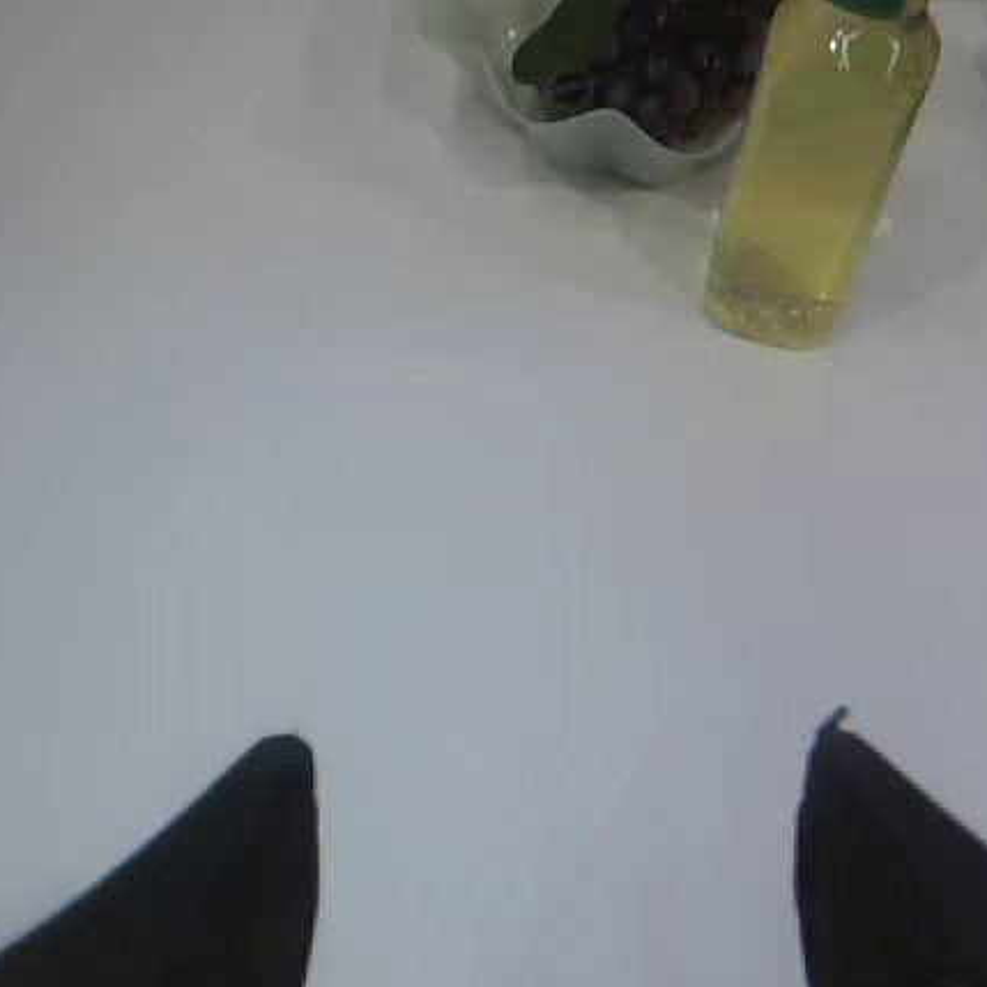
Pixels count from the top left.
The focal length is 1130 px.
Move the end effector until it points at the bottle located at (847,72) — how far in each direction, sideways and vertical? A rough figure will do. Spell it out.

Right: one hundred two millimetres and up: seventy-three millimetres.

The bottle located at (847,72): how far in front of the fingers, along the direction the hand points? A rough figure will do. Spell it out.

Three hundred twenty-one millimetres.

